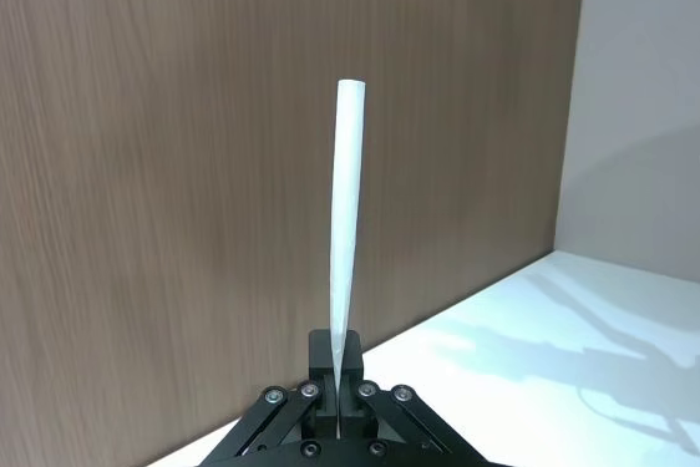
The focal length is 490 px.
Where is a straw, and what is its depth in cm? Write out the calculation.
Location: (344, 249)
Endpoints: (335, 405), (351, 80)
Size in the image = sqrt((351 - 335)^2 + (405 - 80)^2) = 325 px
Real size: about 10.2 cm
Distance = focal length * real size / size in the image = 490 * 10.2 / 325 = 15.4 cm
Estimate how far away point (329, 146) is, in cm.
44.7
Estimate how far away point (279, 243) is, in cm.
43.6
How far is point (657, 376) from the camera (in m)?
0.48
